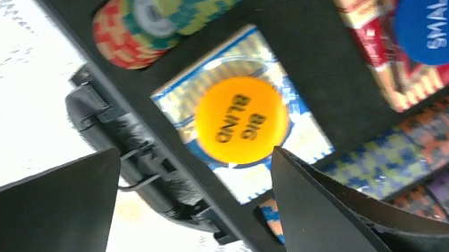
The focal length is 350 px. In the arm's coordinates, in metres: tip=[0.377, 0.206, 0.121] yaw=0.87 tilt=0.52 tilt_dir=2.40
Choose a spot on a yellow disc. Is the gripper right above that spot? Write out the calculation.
Yellow disc: at (240, 116)
Spot straight below the gripper: (192, 125)
Error right in the image ≈ 0.025 m
Error up in the image ≈ 0.005 m
Image right, in the arm's axes = (cos(yaw), sin(yaw)) = (cos(0.87), sin(0.87)) = (0.645, 0.764)
Image up, in the arm's axes = (-sin(yaw), cos(yaw)) = (-0.764, 0.645)
Move = error right · image right + error up · image up = 0.025 · (0.645, 0.764) + 0.005 · (-0.764, 0.645) = (0.012, 0.022) m
Goal = tip + move = (0.377, 0.206) + (0.012, 0.022) = (0.389, 0.228) m
Distance to move = √(0.012² + 0.022²) = 0.025 m
Lined up (within 0.02 m)? 0.025 ≥ 0.02, so no
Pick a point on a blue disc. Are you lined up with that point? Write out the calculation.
Blue disc: at (440, 11)
Spot straight below the gripper: (192, 125)
Error right in the image ≈ 0.117 m
Error up in the image ≈ 0.057 m
Image right, in the arm's axes = (cos(yaw), sin(yaw)) = (cos(0.87), sin(0.87)) = (0.645, 0.764)
Image up, in the arm's axes = (-sin(yaw), cos(yaw)) = (-0.764, 0.645)
Move = error right · image right + error up · image up = 0.117 · (0.645, 0.764) + 0.057 · (-0.764, 0.645) = (0.032, 0.126) m
Goal = tip + move = (0.377, 0.206) + (0.032, 0.126) = (0.409, 0.332) m
Distance to move = √(0.032² + 0.126²) = 0.130 m
Lined up (within 0.02 m)? 0.130 ≥ 0.02, so no
